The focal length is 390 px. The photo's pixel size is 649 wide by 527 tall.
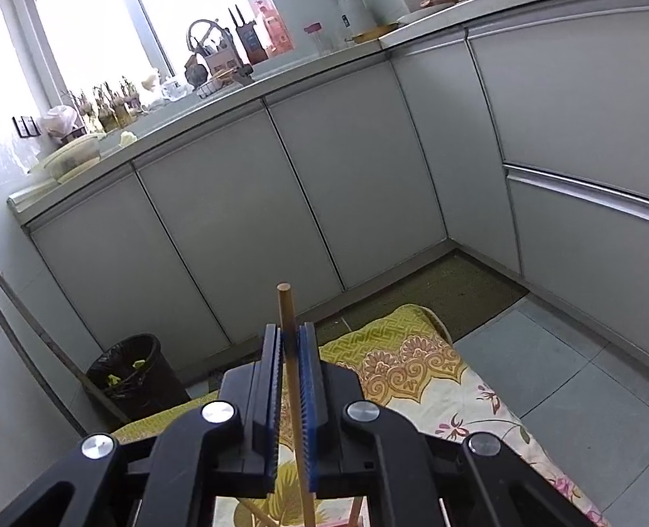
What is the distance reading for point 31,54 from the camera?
1199 mm

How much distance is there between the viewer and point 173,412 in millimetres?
626

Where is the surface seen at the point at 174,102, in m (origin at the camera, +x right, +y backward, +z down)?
(-0.612, -1.420, -0.665)

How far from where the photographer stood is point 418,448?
0.070 metres

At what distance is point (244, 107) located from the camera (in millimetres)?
975

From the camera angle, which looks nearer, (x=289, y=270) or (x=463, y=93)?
(x=463, y=93)

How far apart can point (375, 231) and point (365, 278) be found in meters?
0.160

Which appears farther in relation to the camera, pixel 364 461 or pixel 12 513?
pixel 364 461

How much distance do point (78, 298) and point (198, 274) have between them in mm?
396

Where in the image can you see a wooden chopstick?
[293, 379]

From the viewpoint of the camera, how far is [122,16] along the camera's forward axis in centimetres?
130.4

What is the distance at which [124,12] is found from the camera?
1.300m

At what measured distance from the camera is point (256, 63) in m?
1.409

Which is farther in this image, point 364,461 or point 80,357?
point 80,357

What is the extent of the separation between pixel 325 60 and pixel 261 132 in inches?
10.86

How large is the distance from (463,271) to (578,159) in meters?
0.688

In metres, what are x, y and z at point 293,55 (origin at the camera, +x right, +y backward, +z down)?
(-0.119, -1.449, -0.866)

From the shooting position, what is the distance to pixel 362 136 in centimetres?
109.2
